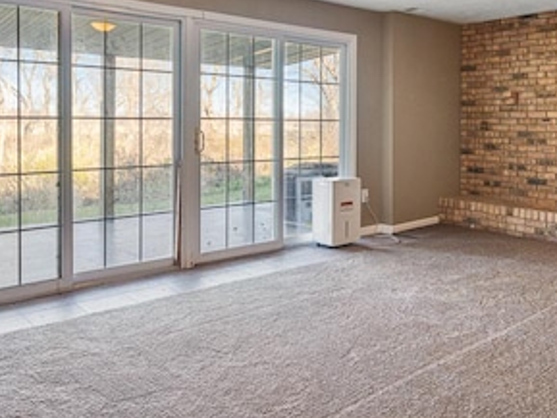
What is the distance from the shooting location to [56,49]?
163 inches

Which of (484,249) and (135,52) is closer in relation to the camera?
(135,52)

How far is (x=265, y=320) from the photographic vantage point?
11.9 feet

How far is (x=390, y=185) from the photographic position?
6.17 m

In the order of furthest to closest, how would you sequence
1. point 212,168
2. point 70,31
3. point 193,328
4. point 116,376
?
point 212,168 > point 70,31 > point 193,328 > point 116,376

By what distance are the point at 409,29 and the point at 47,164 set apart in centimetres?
397

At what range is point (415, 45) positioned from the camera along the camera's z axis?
20.2ft

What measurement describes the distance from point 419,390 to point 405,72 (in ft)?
13.9

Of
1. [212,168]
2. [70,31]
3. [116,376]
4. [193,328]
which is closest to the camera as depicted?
[116,376]

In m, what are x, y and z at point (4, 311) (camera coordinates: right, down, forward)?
(-1.73, 0.62, 4.00)

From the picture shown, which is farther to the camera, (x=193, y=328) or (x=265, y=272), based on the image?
(x=265, y=272)

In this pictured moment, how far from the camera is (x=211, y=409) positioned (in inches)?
102

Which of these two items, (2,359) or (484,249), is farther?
(484,249)

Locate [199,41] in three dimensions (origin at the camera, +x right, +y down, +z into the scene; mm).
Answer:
(-651, -1417, 4719)

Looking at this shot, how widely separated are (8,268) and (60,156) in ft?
2.68

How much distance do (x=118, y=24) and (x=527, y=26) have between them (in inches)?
170

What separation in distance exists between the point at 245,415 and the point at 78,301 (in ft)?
6.65

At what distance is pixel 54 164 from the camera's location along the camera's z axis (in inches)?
167

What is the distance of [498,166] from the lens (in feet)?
21.1

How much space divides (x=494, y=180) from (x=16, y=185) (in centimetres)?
494

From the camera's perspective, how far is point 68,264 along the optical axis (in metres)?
4.38

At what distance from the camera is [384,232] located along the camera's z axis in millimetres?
6184

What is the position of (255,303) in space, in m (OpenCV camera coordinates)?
(-0.13, 0.60, 3.96)
